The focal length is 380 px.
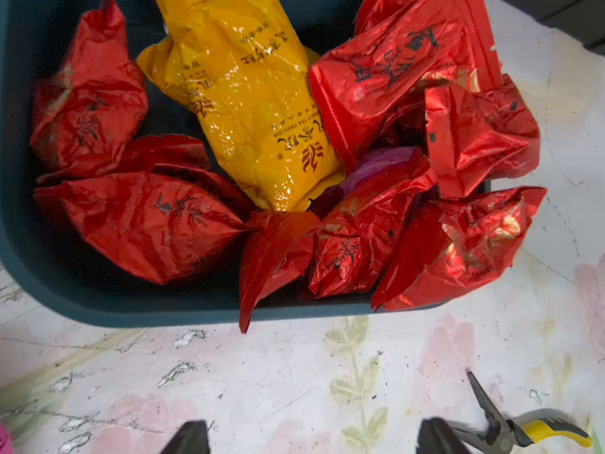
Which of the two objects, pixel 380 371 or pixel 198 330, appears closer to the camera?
pixel 198 330

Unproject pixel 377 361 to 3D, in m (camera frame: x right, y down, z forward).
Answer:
(0.054, 0.091, 0.271)

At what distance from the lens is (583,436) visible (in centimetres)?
32.4

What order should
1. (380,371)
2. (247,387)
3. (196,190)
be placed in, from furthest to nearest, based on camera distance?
1. (380,371)
2. (247,387)
3. (196,190)

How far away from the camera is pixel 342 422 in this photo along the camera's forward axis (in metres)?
0.26

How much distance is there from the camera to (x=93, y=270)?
184mm

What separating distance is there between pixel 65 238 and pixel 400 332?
0.720 ft

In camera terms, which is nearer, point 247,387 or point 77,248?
point 77,248

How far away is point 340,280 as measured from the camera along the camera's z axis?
0.19 metres

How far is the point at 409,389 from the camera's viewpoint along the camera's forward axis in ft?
0.92

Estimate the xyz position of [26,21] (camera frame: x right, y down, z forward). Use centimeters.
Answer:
(-10.9, -7.6, 15.3)

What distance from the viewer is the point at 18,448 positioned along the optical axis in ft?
0.64

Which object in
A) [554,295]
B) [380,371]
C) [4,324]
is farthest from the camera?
[554,295]

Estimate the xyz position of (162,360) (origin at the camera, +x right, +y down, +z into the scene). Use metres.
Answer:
(-0.080, 0.072, 0.220)

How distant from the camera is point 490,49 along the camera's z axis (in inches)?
7.13

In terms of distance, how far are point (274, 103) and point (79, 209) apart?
9.4cm

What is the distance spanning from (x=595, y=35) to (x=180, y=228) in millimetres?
401

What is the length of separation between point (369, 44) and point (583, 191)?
0.29 m

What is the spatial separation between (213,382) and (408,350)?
5.58 inches

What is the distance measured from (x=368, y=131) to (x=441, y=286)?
3.17 inches

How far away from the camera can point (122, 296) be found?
17.1cm

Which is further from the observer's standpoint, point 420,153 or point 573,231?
point 573,231

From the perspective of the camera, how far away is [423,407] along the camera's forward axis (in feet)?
0.93
